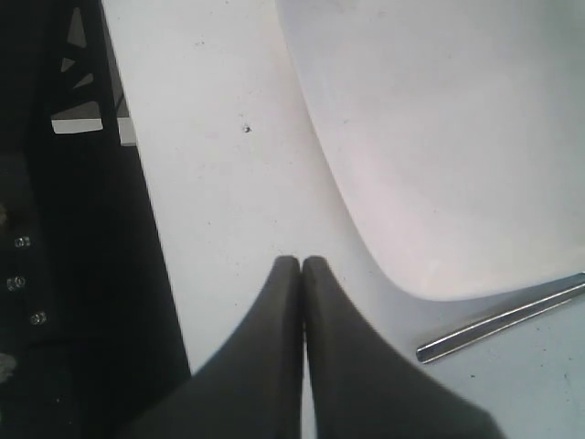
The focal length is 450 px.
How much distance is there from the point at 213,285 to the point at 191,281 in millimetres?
15

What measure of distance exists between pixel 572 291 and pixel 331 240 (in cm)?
13.3

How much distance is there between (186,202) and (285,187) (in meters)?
0.068

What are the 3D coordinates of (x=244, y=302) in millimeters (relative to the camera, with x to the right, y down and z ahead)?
(-29, 65, 281)

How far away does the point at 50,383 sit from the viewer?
1.322 feet

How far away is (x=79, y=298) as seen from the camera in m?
0.337

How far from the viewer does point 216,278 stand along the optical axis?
28.7 centimetres

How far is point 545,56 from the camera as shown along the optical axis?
256 millimetres

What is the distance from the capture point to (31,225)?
31.9cm

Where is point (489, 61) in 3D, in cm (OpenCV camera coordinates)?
(11.4, -7.8, 26.1)

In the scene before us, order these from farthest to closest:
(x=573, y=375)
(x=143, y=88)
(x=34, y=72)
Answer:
(x=34, y=72) → (x=143, y=88) → (x=573, y=375)

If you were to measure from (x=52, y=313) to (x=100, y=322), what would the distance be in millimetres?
61

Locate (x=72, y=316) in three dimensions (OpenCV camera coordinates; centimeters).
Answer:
(-15.6, 8.4, 32.4)

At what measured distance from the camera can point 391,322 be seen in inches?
10.27

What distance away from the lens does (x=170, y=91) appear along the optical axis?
0.314 m

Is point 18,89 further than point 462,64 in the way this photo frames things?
Yes

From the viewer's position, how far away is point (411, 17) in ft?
0.903

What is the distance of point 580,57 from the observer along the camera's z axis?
251 mm

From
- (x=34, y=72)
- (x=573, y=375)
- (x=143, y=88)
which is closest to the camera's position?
(x=573, y=375)

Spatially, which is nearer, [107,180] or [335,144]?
[335,144]

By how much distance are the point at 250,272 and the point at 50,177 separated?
28.8cm

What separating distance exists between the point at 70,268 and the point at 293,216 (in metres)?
0.181

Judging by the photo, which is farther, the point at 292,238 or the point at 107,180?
the point at 107,180
